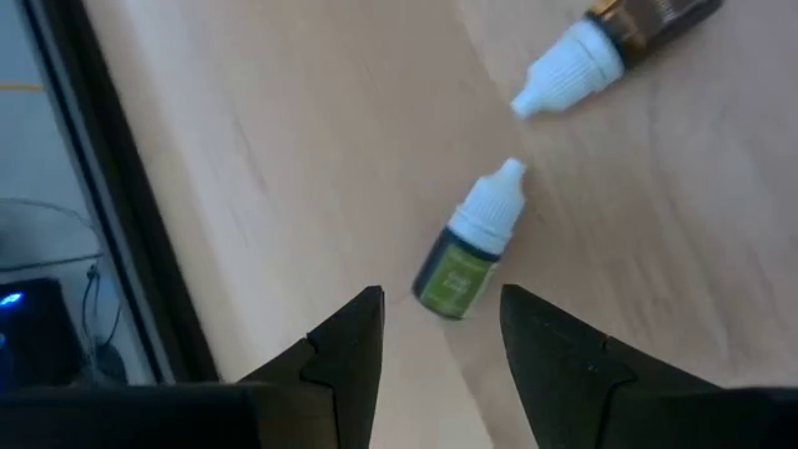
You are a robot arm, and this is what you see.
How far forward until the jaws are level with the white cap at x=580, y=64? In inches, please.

The approach-axis offset between the TCP and the white cap at x=580, y=64 is 0.3 inches.

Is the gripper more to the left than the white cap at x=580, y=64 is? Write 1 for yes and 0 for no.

1

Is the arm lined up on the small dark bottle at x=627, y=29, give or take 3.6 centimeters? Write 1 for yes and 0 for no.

0

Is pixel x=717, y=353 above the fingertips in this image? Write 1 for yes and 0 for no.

0.

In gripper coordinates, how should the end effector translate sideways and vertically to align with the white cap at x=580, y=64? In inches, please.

Aligning the claw with the white cap at x=580, y=64 in the gripper's frame takes 1.3 inches to the right and 2.3 inches up.

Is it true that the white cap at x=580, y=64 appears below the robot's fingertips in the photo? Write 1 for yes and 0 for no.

0.

